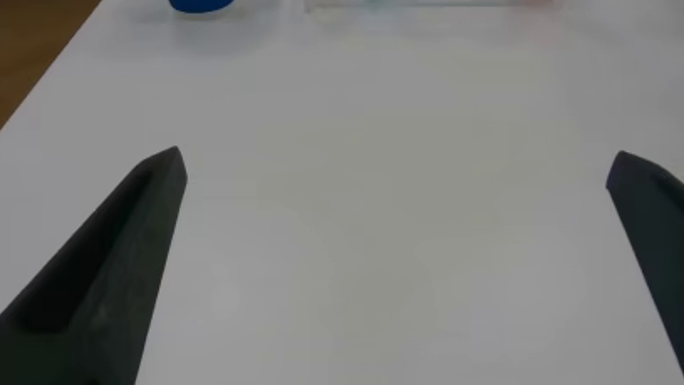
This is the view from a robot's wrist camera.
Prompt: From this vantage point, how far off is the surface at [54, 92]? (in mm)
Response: The surface at [54, 92] is at a depth of 404 millimetres.

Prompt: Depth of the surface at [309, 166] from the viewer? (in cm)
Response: The surface at [309, 166] has a depth from the camera of 34.1 centimetres.

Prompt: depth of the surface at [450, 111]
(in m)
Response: The distance from the camera to the surface at [450, 111] is 0.381 metres.

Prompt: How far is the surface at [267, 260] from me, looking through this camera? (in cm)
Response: The z-distance from the camera to the surface at [267, 260] is 28.8 centimetres.

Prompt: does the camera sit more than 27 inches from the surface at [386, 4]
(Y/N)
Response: N.

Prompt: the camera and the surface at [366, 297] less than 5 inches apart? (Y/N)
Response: N.

